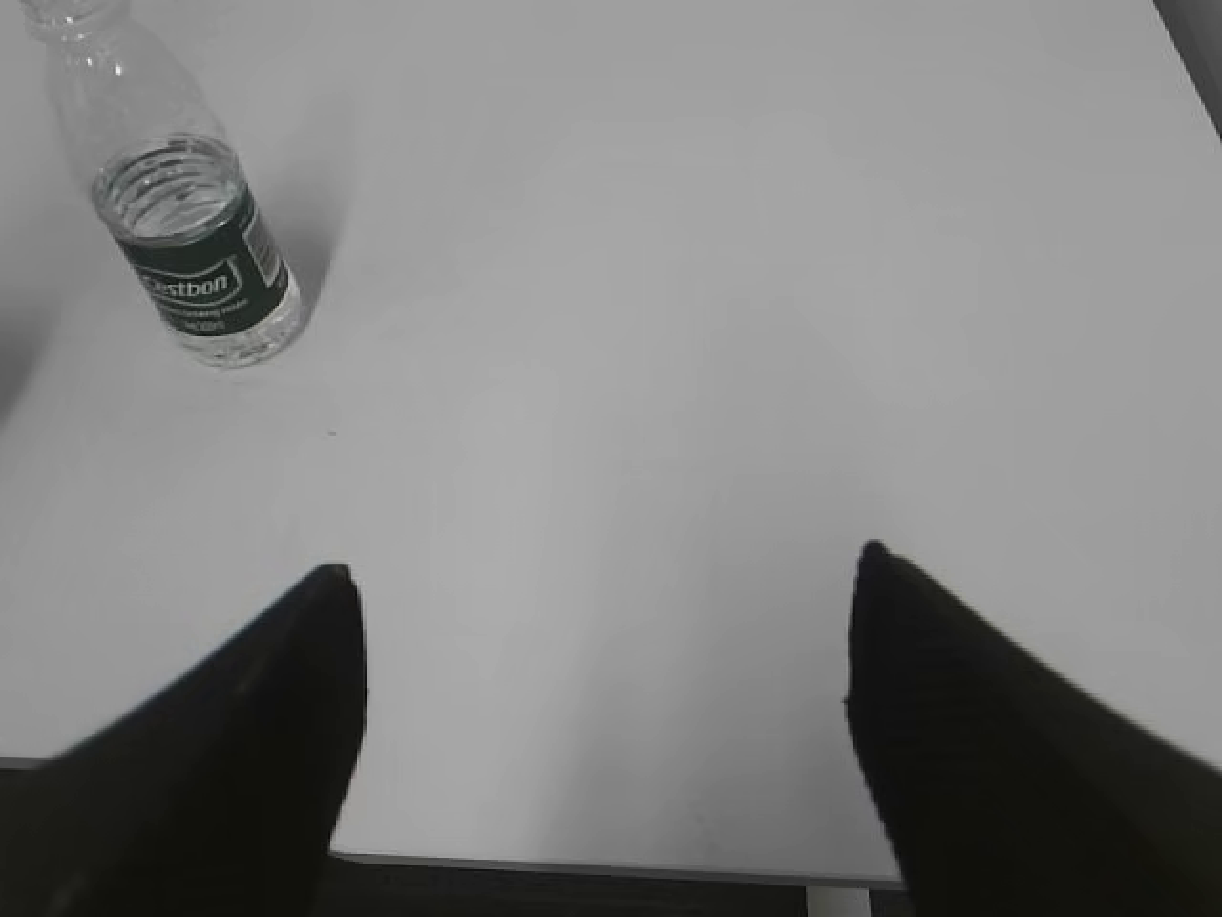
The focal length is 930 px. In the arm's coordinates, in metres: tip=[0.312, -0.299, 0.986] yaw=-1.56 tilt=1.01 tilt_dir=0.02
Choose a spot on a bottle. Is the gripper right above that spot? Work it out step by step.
Bottle: pixel (193, 237)
Spot straight below the gripper: (617, 873)
Offset right in the picture ≈ -0.156 m
Offset up in the picture ≈ 0.216 m
Picture right, in the arm's axes = (cos(yaw), sin(yaw)) = (cos(-1.56), sin(-1.56)) = (0.011, -1.000)
Picture up, in the arm's axes = (-sin(yaw), cos(yaw)) = (1.000, 0.011)
Move = offset right · picture right + offset up · picture up = -0.156 · (0.011, -1.000) + 0.216 · (1.000, 0.011) = (0.214, 0.158) m
Goal = tip + move = (0.312, -0.299) + (0.214, 0.158) = (0.526, -0.141) m
Length of the move = √(0.214² + 0.158²) = 0.266 m
Lined up (within 0.02 m)? 0.266 ≥ 0.02, so no
